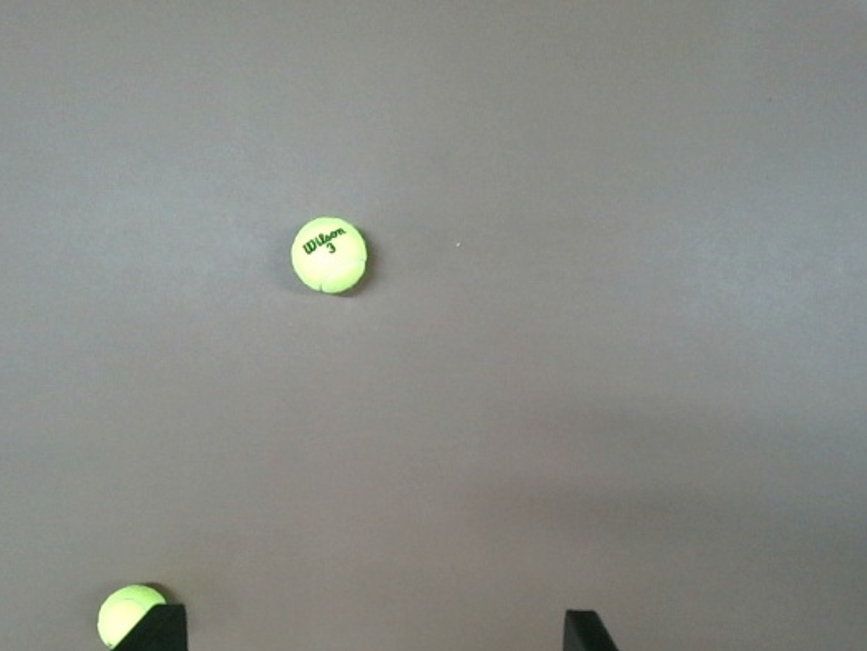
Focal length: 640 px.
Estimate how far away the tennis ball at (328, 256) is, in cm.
57.2
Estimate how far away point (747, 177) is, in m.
0.614
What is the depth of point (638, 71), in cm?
60.2
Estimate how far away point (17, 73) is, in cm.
61.2
